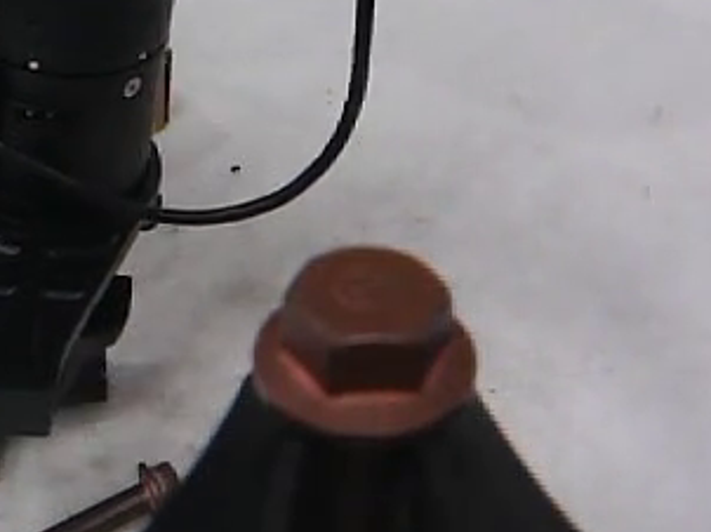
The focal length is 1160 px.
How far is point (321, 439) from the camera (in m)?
0.097
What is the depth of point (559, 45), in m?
0.596
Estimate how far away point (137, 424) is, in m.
0.399
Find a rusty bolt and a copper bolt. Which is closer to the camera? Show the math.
Rusty bolt: at (361, 354), depth ≈ 9.5 cm
Copper bolt: at (151, 476), depth ≈ 36.9 cm
Comparison: 9.5 < 36.9
Closer to the camera: rusty bolt
